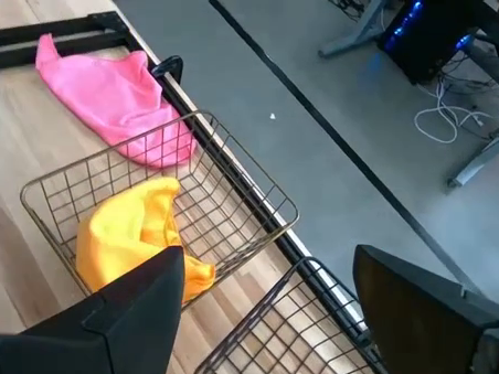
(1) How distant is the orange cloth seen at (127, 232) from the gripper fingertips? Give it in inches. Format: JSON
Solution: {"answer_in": 14.1}
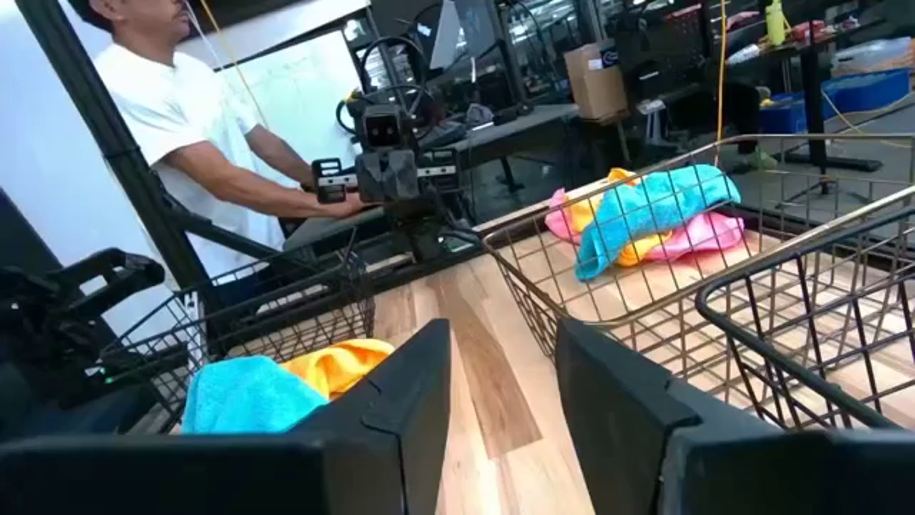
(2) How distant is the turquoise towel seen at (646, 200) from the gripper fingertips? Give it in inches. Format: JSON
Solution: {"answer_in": 17.4}
